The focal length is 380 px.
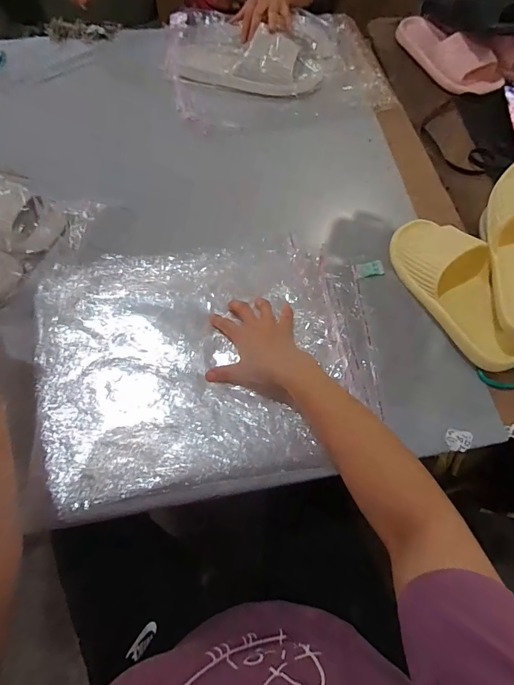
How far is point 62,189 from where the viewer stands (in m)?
0.90

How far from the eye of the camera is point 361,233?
602 mm

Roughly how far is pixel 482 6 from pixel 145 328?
908 mm

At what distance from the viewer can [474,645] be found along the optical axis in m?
0.22

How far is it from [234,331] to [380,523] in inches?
10.90

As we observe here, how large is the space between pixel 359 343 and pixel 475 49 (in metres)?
0.69

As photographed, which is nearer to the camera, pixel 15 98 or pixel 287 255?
pixel 287 255

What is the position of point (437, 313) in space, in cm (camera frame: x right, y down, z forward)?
(24.0, -3.9, 50.8)

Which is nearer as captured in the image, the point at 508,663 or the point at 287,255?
the point at 508,663

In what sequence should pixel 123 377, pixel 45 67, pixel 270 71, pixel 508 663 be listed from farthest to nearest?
pixel 45 67 → pixel 270 71 → pixel 123 377 → pixel 508 663

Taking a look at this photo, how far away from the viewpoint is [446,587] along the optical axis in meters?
0.24

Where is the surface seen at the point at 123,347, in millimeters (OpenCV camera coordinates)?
(-177, 6, 507)

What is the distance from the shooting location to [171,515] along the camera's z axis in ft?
1.95

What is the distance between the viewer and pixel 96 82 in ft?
2.87

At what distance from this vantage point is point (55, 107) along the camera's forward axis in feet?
2.72

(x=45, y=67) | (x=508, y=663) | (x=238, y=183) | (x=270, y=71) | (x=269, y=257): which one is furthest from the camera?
(x=45, y=67)

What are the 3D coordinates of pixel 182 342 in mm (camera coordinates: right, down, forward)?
(-100, 0, 512)

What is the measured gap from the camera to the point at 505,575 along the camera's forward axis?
1014mm

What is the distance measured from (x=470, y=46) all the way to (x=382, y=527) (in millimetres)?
903

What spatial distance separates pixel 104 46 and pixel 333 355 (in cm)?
87.6

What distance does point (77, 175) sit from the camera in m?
0.92

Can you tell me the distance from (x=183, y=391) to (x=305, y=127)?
54.2 centimetres

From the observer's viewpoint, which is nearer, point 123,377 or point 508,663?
point 508,663
